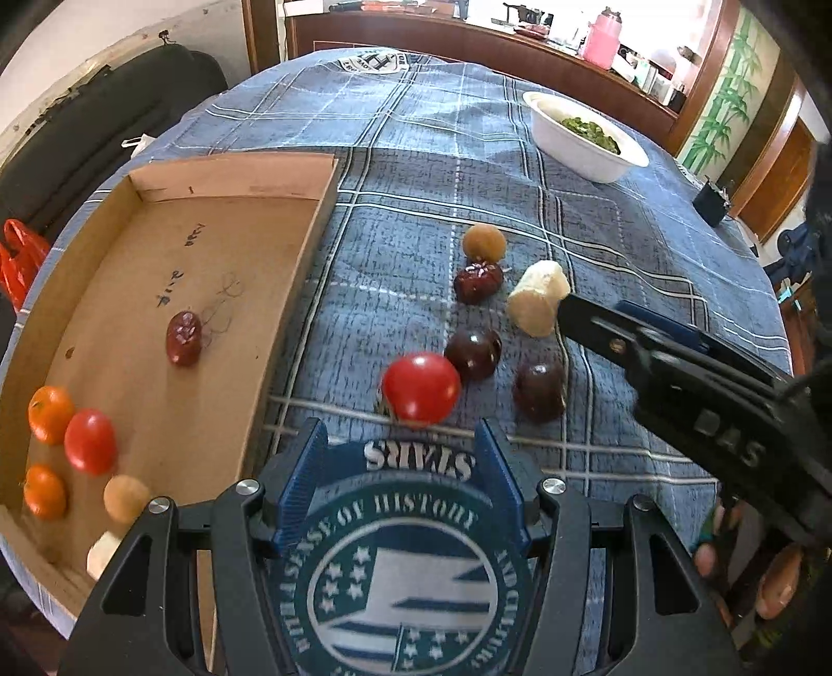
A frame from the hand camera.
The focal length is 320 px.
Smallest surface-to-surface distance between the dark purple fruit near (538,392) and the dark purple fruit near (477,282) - 0.05 metres
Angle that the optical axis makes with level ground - 62 deg
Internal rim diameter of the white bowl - 0.13 metres
